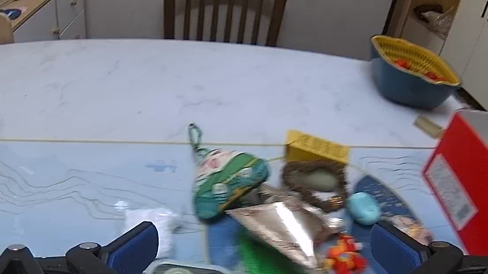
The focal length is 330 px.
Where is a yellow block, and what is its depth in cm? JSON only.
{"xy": [301, 145], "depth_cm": 38.5}
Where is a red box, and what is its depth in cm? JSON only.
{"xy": [485, 193], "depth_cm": 31.4}
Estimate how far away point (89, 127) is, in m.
0.39
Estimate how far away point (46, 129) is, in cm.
37.2
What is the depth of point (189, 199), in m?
0.34
